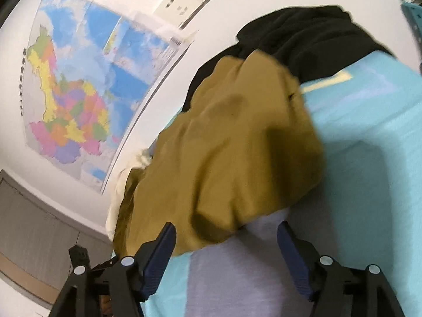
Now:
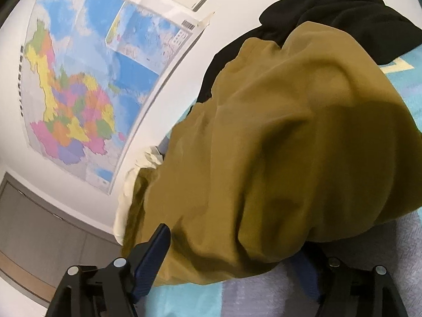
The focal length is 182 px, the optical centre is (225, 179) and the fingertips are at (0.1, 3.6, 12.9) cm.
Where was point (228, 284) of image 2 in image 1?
[194, 256]
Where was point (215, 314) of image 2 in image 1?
[184, 282]
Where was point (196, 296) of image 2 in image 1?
[172, 271]
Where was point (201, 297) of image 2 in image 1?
[175, 270]
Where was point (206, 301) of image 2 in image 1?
[178, 273]
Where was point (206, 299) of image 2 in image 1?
[178, 271]
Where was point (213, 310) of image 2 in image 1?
[182, 279]
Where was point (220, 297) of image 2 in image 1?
[188, 267]
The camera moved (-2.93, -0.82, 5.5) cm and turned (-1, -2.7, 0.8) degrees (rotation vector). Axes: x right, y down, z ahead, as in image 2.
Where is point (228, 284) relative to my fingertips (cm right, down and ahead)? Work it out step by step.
In image 1: (194, 256)
Lens distortion: too large to triangulate
Depth by eye ≈ 14.7 cm
Right of the camera ≈ 0.3 cm
Down from the camera ≈ 9.5 cm
Offset = (right, down, depth) − fingertips = (0.3, 9.5, 14.7) − (0.1, 3.6, 12.9) = (0.2, 5.9, 1.8) cm
Is that point where the fingertips would close? no
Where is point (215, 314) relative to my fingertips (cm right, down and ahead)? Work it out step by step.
In image 1: (184, 282)
Lens distortion: too large to triangulate
Depth by eye ≈ 13.9 cm
Right of the camera ≈ -0.9 cm
Down from the camera ≈ 12.8 cm
Offset = (right, down, depth) − fingertips = (-0.9, 12.8, 13.9) − (0.1, 3.6, 12.9) = (-1.0, 9.2, 1.0) cm
Is that point where the fingertips would close? no
